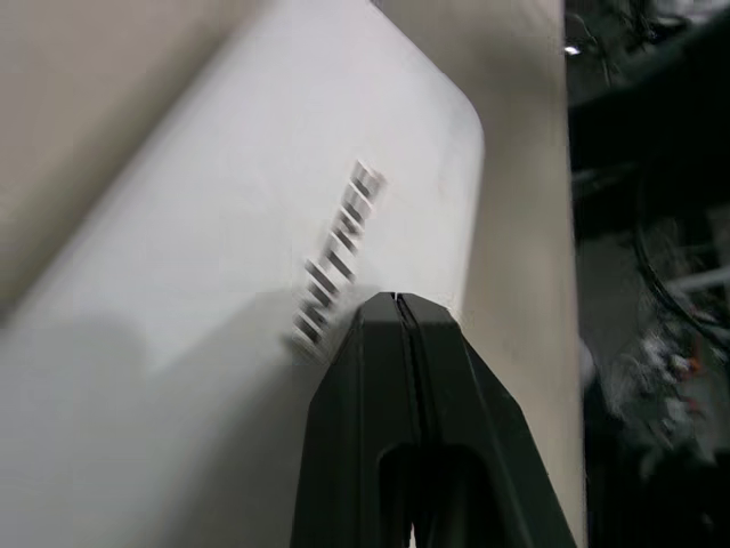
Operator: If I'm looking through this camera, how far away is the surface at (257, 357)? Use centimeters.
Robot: Close to 8.1 cm.
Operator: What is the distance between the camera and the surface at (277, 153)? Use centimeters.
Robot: Looks like 9.6 cm.
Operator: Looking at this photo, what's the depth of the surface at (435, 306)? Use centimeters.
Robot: About 8.9 cm.
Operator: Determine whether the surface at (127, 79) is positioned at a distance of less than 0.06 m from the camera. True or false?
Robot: False.
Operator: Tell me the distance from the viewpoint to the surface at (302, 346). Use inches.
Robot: Looks like 3.4 in.
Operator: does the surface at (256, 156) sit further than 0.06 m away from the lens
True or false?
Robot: True.
